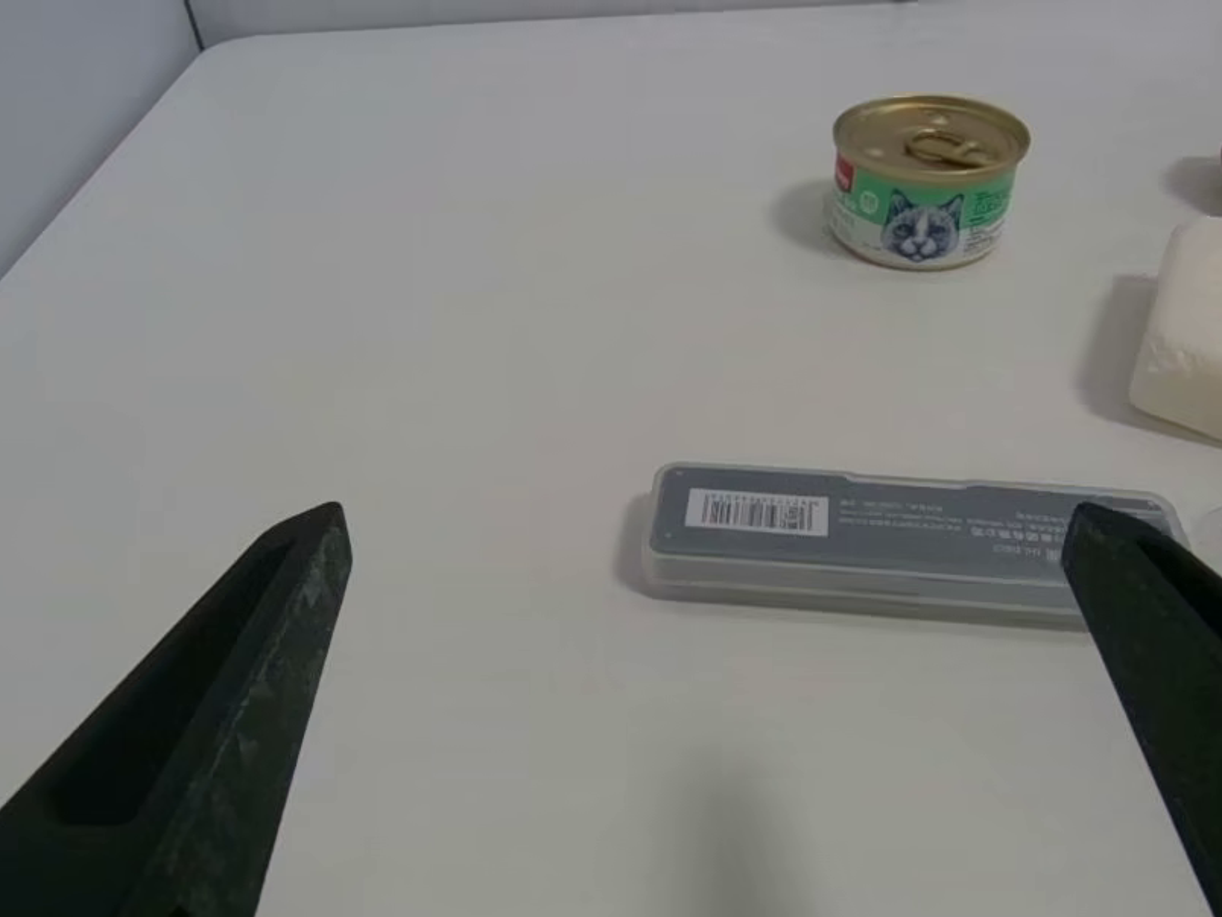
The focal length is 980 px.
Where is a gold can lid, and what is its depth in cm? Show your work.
Position in the image: (926, 139)
Edges: (835, 139), (1029, 139)
Size in pixels = 1029 - 835 = 194 px
Real size: about 6.5 cm
Distance from the camera = focal length * real size / size in pixels = 980 * 6.5 / 194 = 32.8 cm
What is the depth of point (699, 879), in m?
0.186
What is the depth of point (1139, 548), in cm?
10.7
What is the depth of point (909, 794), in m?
0.196
